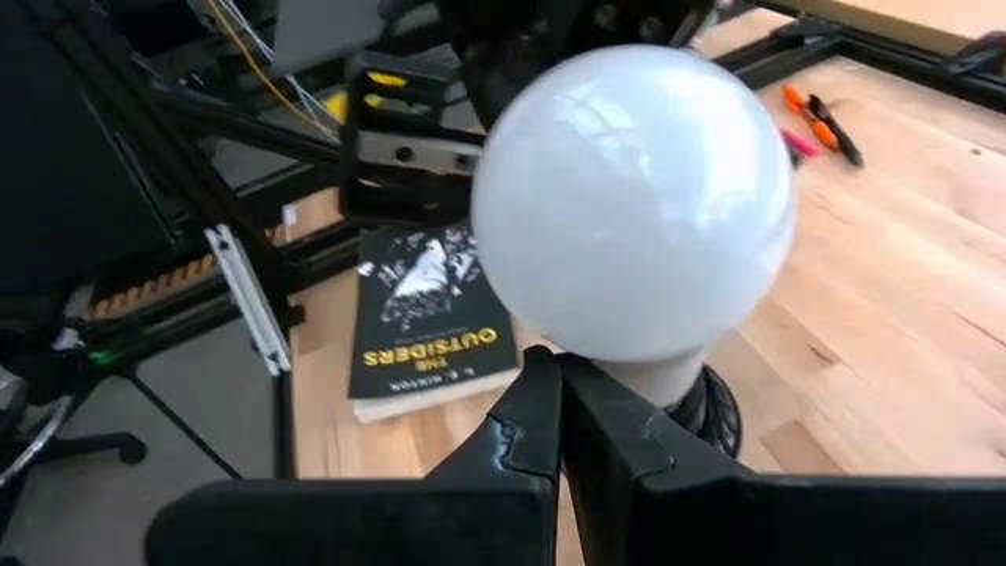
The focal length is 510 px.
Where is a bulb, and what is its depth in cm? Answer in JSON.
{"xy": [634, 198], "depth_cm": 8.2}
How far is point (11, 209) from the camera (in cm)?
200.1
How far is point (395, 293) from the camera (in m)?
0.484
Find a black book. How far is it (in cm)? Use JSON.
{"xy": [434, 348], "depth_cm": 43.0}
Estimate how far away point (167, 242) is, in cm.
219.3
